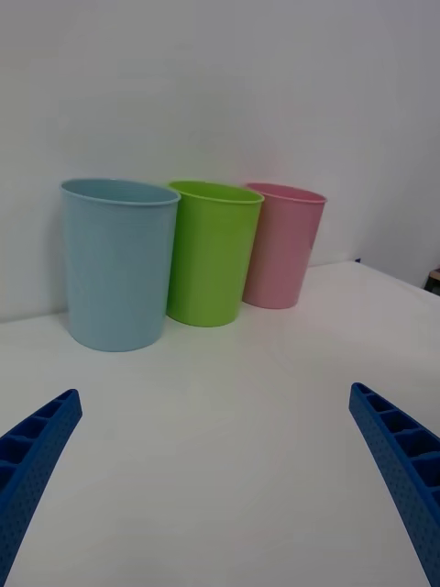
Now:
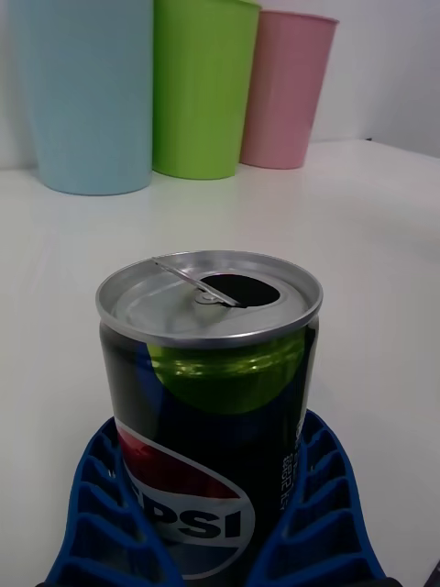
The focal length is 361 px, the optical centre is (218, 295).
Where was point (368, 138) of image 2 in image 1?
[358, 260]
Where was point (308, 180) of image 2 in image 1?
[300, 324]
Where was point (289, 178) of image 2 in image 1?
[284, 321]
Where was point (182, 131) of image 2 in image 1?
[193, 290]
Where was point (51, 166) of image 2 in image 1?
[81, 327]
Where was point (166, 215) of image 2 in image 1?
[176, 378]
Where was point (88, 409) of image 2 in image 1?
out of view
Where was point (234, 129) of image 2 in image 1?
[237, 287]
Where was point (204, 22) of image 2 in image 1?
[216, 217]
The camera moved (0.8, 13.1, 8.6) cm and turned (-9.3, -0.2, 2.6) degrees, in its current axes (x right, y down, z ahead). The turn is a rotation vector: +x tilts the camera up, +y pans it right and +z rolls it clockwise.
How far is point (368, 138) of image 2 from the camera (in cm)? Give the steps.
In image 1: (358, 260)
Lens distortion: small
Corrected for the turn = (358, 260) rotated by (9.3, 0.2, -2.6) degrees = (361, 193)
Shift in y = 193 − 138 = 55 px
Pixels from centre = 193 − 295 = -102 px
Depth = (focal length × move down − pixels from centre × move ahead) / shift = (361 × 13.1 − (-102) × 8.6) / 55 = (4729.1 − (-877.2)) / 55 = 5606.3 / 55 = 101.9 cm
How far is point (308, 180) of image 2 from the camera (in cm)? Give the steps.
In image 1: (300, 324)
Lens distortion: small
Corrected for the turn = (300, 324) rotated by (9.3, 0.2, -2.6) degrees = (301, 262)
Shift in y = 262 − 180 = 82 px
Pixels from centre = 262 − 295 = -33 px
Depth = (focal length × move down − pixels from centre × move ahead) / shift = (361 × 13.1 − (-33) × 8.6) / 82 = (4729.1 − (-283.8)) / 82 = 5012.9 / 82 = 61.1 cm
